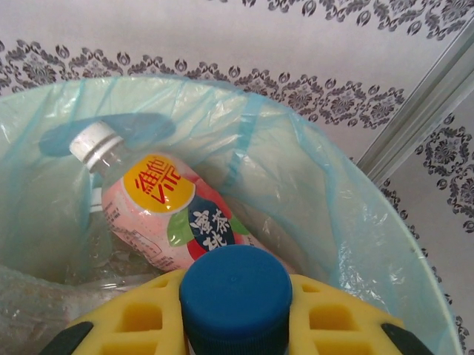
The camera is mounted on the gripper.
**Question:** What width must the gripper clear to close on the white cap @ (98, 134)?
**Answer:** about 1.8 cm

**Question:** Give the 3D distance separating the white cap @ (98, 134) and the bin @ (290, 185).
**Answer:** about 12.8 cm

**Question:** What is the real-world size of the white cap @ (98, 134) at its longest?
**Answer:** about 2.7 cm

